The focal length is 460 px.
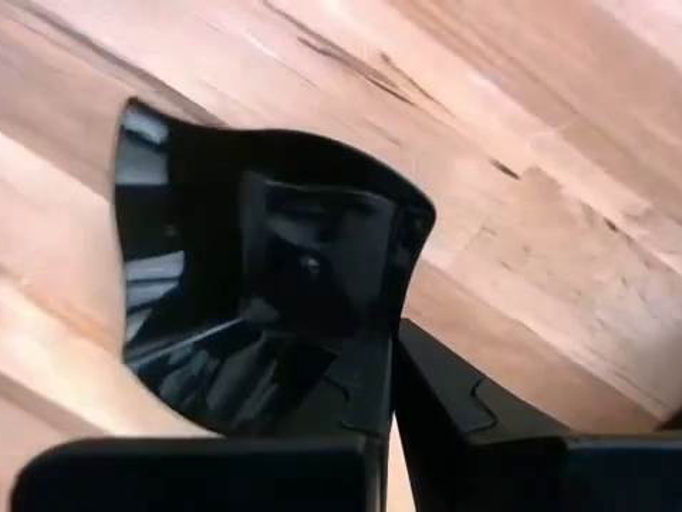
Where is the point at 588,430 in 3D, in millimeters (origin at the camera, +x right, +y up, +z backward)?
(94, -66, -171)

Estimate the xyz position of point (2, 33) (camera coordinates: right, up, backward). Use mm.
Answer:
(-104, 68, -143)

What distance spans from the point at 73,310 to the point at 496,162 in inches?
6.24

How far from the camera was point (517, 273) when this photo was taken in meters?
0.155

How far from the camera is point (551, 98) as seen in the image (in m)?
0.137

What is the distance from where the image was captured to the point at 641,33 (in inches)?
5.08

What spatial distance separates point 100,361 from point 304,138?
0.383 ft

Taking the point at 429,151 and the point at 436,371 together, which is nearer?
the point at 436,371

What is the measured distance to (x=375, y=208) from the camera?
0.470ft

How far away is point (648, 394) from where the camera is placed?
0.165 metres

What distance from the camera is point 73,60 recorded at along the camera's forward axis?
0.473 feet

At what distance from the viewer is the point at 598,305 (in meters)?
0.155

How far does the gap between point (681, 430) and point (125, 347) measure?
8.06 inches

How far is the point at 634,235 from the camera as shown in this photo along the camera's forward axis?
0.147 m

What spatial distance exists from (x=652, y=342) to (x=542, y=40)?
10.9cm

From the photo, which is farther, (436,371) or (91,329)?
(91,329)

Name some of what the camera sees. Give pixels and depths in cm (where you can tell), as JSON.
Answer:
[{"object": "table", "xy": [570, 171], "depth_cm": 14.3}, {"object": "plate", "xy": [260, 270]}]
